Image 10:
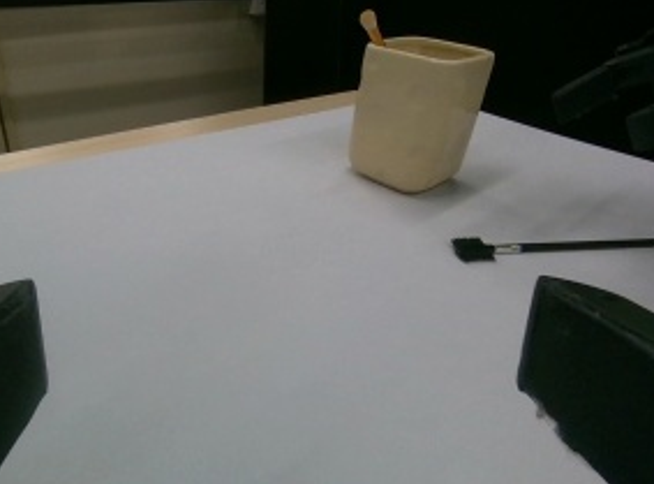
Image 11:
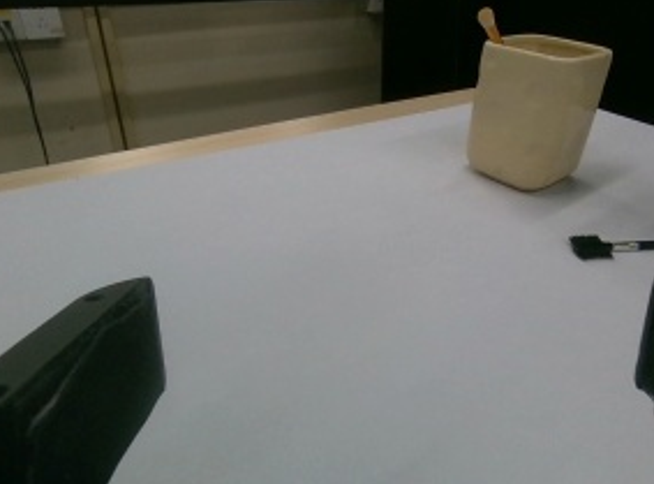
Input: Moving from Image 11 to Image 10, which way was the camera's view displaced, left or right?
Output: Right.
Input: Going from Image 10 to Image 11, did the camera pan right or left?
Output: Left.
